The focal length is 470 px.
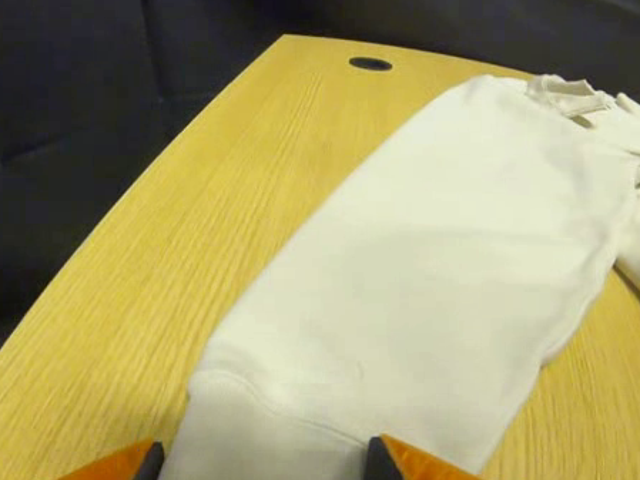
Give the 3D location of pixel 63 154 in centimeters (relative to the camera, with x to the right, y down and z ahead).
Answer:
(-37.3, -14.9, 58.4)

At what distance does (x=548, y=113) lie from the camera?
0.355 m

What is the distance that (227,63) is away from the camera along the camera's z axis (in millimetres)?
705

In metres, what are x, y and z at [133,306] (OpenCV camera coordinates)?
(-0.081, 0.033, 0.184)

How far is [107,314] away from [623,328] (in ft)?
0.827

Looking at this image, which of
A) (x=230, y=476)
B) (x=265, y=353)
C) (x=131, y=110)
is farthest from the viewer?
(x=131, y=110)

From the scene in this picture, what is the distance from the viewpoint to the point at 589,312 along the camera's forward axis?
0.202 m

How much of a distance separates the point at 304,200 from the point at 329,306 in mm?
96

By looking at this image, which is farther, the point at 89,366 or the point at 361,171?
the point at 361,171

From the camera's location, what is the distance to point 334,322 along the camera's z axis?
0.177 meters

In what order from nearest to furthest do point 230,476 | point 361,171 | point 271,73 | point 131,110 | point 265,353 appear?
1. point 230,476
2. point 265,353
3. point 361,171
4. point 271,73
5. point 131,110

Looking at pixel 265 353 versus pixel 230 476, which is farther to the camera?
pixel 265 353

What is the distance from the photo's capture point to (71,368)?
15.4cm

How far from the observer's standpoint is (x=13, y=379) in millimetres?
145

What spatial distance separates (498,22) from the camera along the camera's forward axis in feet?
1.931

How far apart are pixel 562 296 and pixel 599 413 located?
6.6cm

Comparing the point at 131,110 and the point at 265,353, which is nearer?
the point at 265,353

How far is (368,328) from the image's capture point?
176 mm

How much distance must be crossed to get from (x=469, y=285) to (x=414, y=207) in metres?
0.064

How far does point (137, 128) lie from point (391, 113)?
0.459 metres

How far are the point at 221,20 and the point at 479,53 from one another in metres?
0.414

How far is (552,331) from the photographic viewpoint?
179 millimetres

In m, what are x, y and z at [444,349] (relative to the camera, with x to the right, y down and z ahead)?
(0.050, 0.048, 0.170)
